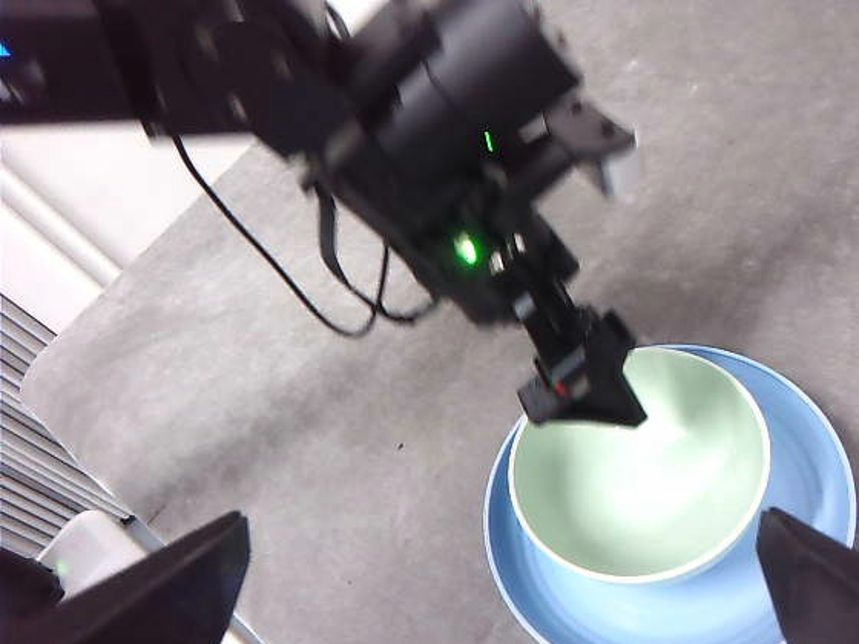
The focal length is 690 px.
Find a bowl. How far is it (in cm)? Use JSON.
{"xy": [649, 502], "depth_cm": 39.8}
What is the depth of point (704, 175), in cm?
53.7
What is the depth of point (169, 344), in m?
0.660
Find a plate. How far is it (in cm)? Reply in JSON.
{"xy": [700, 629], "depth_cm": 35.1}
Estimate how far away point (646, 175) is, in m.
0.561
